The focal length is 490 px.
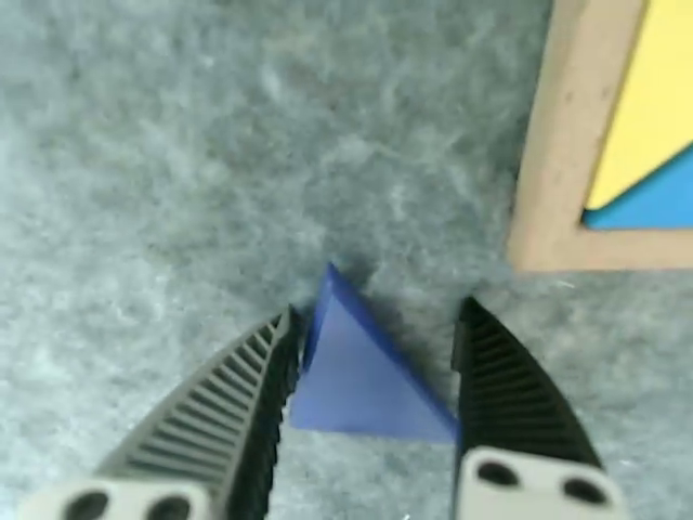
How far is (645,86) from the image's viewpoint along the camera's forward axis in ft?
0.237

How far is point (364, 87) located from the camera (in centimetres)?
7.9

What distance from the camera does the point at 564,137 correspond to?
3.02 inches

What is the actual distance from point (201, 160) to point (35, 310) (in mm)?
58

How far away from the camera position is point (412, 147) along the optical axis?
0.085 meters

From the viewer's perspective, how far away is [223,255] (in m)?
0.100

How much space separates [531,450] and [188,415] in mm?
58

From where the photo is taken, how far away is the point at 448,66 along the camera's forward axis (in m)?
0.077

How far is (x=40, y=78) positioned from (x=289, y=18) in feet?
0.138

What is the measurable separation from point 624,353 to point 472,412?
0.050m

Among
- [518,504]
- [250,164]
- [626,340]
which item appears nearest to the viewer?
[518,504]

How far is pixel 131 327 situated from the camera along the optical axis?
0.372 ft

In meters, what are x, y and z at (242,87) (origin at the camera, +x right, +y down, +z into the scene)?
(-0.015, -0.027, 0.080)

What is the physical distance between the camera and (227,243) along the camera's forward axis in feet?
0.321

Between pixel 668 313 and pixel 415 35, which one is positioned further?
pixel 668 313

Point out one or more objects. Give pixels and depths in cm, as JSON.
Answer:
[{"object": "dark blue triangle", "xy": [363, 380], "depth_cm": 10.8}]

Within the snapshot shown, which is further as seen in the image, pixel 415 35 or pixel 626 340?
pixel 626 340

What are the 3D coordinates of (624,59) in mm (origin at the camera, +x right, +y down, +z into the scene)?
(41, -28, 70)
